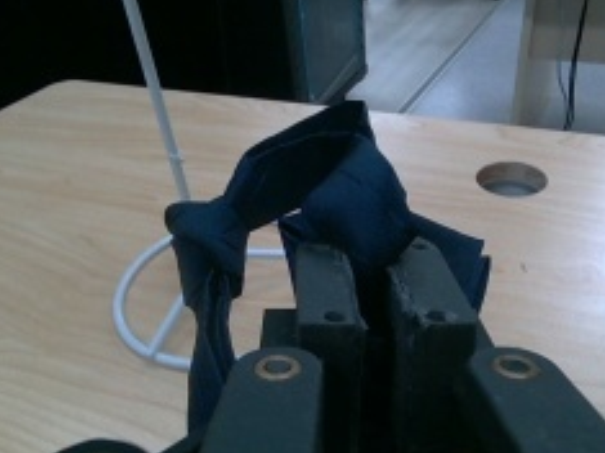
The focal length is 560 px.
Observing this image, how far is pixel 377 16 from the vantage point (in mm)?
2938

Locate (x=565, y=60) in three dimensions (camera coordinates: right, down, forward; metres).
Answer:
(0.646, -0.408, 1.372)

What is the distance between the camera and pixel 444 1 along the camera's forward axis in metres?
3.01

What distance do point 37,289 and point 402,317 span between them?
33.6cm

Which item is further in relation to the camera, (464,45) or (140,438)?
(464,45)

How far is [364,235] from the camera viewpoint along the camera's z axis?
9.8cm

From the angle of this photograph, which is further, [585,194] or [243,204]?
[585,194]

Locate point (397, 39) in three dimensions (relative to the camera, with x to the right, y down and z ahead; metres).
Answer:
(0.442, -0.860, 2.611)

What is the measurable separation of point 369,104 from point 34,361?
188.5cm

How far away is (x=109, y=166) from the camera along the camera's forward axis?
0.49 metres

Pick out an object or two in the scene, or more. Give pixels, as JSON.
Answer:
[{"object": "dark blue bow tie", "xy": [341, 196]}]

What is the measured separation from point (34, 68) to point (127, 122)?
90.8 cm

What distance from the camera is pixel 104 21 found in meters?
1.42

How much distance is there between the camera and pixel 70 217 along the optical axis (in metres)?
0.43

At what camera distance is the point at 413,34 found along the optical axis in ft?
8.69

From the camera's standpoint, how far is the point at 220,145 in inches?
19.67

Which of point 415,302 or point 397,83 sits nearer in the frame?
point 415,302

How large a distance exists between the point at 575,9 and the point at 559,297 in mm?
1225
